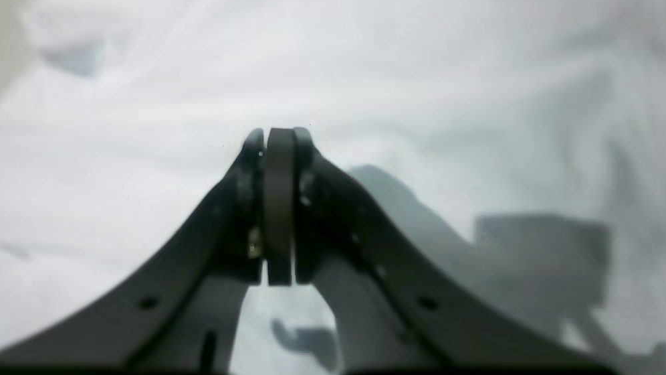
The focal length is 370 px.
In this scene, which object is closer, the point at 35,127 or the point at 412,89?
the point at 412,89

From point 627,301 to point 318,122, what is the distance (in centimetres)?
16.5

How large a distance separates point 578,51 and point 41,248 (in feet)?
1.196

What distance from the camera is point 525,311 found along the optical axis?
0.176 m

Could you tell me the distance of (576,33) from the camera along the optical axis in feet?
0.578

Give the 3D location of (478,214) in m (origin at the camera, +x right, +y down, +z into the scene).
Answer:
(0.070, 0.013, 0.184)

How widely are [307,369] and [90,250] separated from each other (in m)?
0.175

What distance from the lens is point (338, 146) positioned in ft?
0.678

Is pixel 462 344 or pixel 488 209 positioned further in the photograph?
pixel 488 209

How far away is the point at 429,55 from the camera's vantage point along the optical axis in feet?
0.640

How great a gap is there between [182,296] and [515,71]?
18.4 centimetres

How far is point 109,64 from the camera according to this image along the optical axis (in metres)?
0.260

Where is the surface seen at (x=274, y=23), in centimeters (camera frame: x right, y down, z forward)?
(-3.7, -10.2, 22.2)

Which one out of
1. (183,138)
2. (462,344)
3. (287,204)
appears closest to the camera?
(462,344)

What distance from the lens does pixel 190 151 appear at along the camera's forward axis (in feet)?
0.768

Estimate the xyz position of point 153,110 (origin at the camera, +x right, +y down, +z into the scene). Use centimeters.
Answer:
(-12.5, -5.4, 24.5)

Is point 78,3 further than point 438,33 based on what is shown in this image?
Yes

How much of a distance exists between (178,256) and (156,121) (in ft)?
0.679

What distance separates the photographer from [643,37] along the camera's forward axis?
16.9 cm

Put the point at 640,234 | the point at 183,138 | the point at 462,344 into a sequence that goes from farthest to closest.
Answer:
the point at 183,138 > the point at 640,234 > the point at 462,344

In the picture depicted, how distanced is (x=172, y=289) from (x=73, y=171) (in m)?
0.265

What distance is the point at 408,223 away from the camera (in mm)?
194

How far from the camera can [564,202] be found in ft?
0.572
